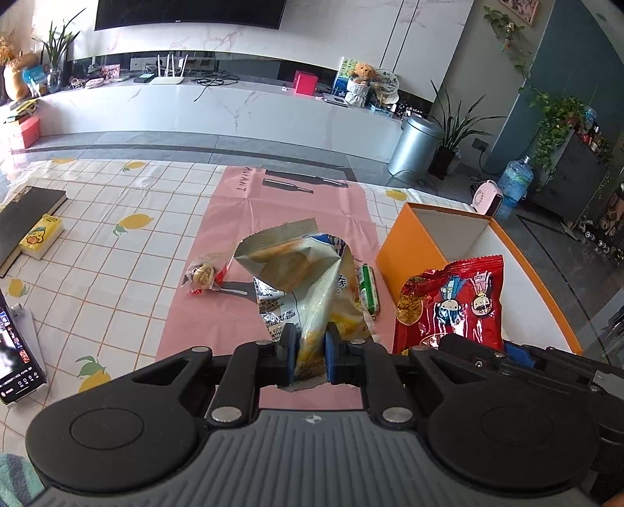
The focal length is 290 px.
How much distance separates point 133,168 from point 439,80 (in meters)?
2.042

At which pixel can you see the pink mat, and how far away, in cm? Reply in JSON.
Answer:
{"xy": [289, 207], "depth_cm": 50.0}

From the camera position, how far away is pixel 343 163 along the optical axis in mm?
1684

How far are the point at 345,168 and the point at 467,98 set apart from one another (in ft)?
4.027

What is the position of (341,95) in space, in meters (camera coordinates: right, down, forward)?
(0.191, -1.092, 1.682)

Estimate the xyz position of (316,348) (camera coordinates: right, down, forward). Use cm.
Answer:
(0.2, 4.0, 13.0)

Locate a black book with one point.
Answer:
[23, 220]

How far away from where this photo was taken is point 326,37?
1.405 metres

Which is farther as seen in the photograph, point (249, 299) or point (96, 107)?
point (96, 107)

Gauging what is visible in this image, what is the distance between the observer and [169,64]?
1339mm

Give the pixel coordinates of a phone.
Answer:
(16, 351)

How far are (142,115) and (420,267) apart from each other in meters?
1.776

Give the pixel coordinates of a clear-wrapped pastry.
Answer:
(203, 275)

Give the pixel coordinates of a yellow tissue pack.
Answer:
(41, 236)

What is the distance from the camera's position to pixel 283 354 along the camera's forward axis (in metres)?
0.102

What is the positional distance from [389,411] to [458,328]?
136 millimetres

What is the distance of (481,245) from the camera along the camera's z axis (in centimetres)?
48.1

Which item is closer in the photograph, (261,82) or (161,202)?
(161,202)

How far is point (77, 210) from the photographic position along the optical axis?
374 millimetres

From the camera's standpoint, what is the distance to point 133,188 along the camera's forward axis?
44.2 cm

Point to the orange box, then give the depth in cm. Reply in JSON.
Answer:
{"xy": [406, 250], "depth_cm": 38.6}

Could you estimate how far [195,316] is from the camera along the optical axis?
1.039 feet

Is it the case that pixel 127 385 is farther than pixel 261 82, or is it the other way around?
pixel 261 82
